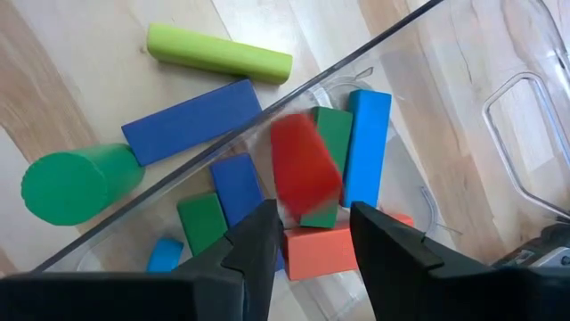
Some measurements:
1. If this photo were rotated 90 degrees counterclockwise, would the green cylinder at (76, 182) be above or below the blue bar at (191, 120)?
Below.
2. Which side of the green cylinder at (76, 182), right or left, should a spoon go if it must sit between the green cylinder at (76, 182) and the blue bar at (191, 120) in the picture?
Right.
3. If the picture were mirrored top-to-bottom, would the blue bar at (191, 120) then sit nearer the top edge than the yellow-green bar at (218, 53)?
Yes.
